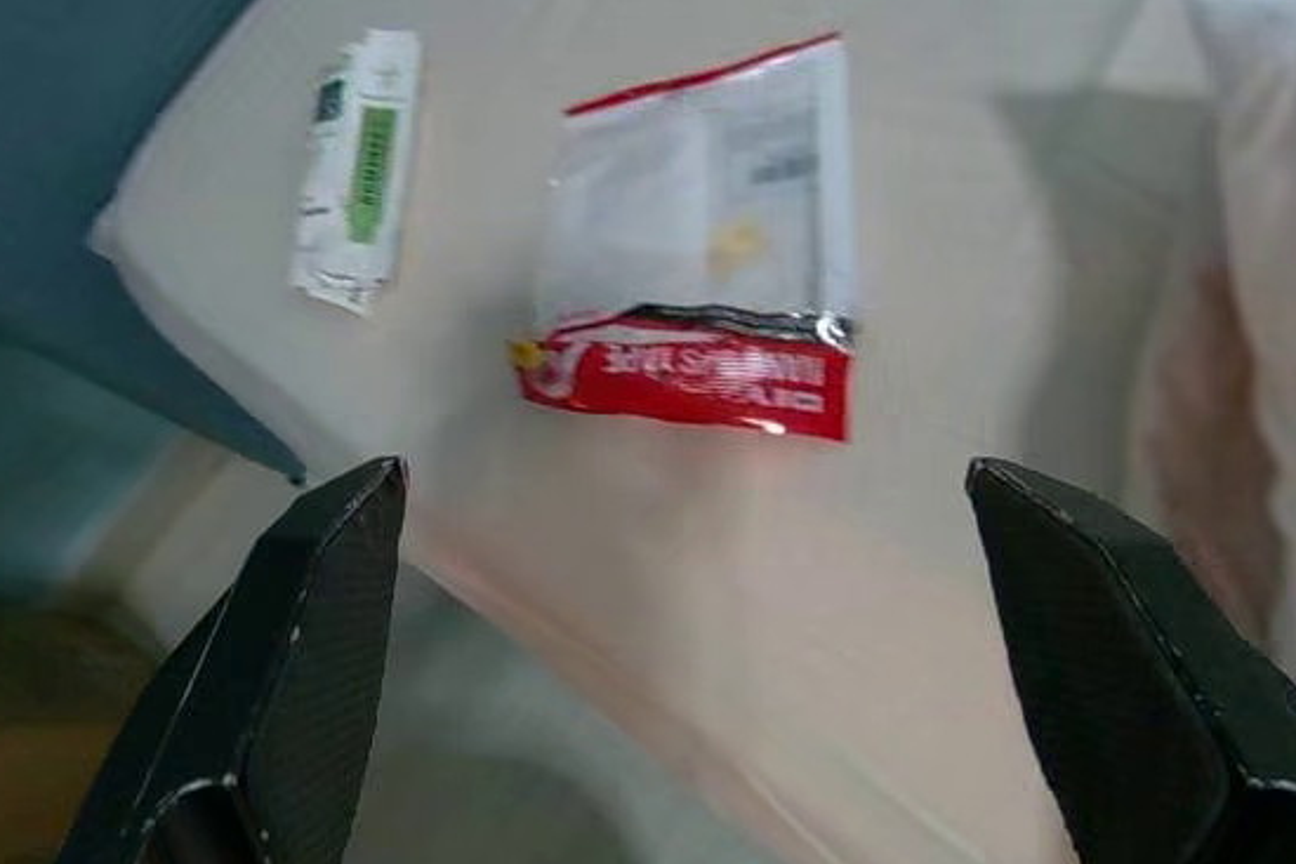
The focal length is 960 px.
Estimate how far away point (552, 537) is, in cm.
35.1
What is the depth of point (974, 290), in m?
0.352
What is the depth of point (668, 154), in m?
0.418
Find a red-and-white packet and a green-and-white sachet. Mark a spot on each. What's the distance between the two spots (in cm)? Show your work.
Red-and-white packet: pixel (708, 243), depth ≈ 38.8 cm
Green-and-white sachet: pixel (361, 168), depth ≈ 44.5 cm
Gap in the image plane ≈ 16.1 cm
Depth gap = 44.5 - 38.8 = 5.7 cm
Distance = sqrt(gap in the image plane^2 + depth gap^2) = sqrt(16.1^2 + 5.7^2) = 17.1 cm
